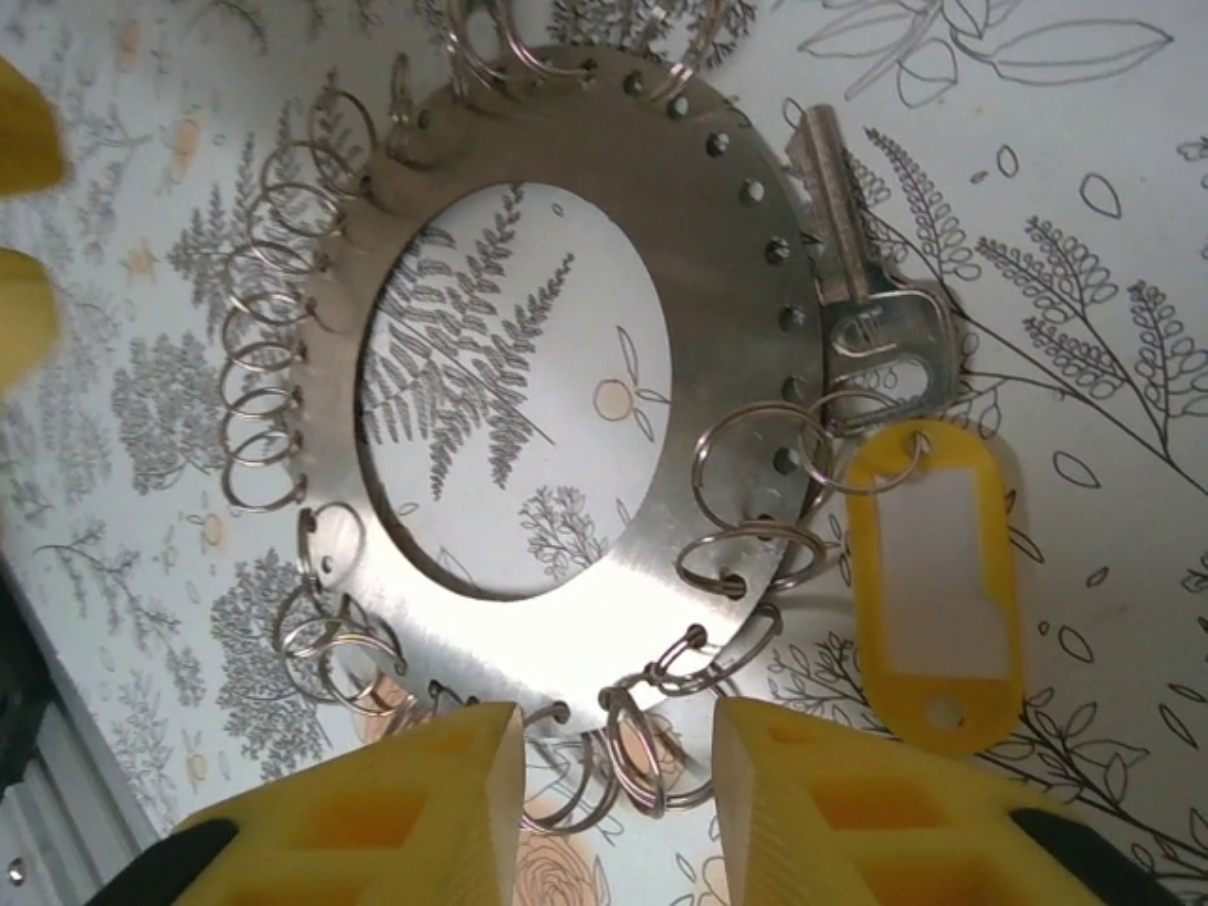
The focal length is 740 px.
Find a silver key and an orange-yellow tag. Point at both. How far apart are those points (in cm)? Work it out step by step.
Silver key: pixel (882, 321), depth ≈ 11.2 cm
Orange-yellow tag: pixel (933, 584), depth ≈ 10.8 cm
Offset across the image ≈ 4.0 cm
Depth offset = 11.2 - 10.8 = 0.4 cm
Distance = √(offset across the image² + depth offset²) = √(4.0² + 0.4²) = 4.0 cm
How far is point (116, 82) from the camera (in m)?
0.253
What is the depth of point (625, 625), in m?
0.136
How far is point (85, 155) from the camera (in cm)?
26.5
